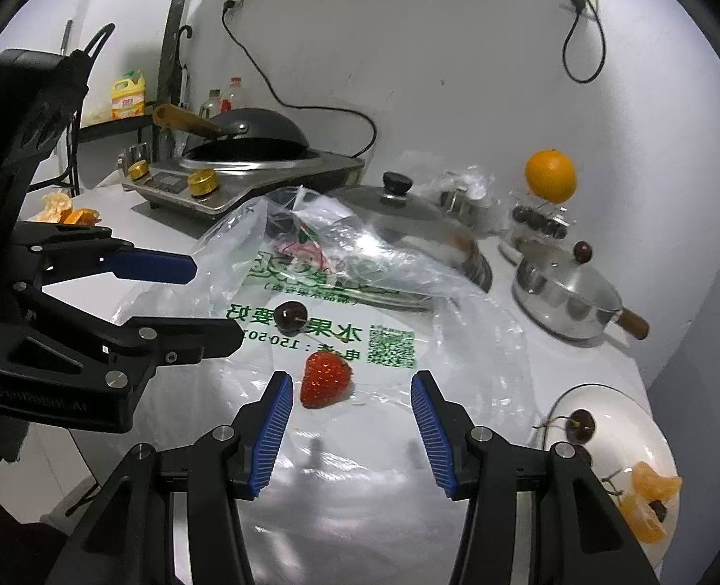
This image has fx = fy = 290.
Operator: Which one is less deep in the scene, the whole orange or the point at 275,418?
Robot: The point at 275,418
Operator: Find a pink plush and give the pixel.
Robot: No pink plush visible
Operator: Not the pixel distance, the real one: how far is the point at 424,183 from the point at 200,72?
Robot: Around 93.6 cm
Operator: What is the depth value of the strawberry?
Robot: Around 18.2 cm
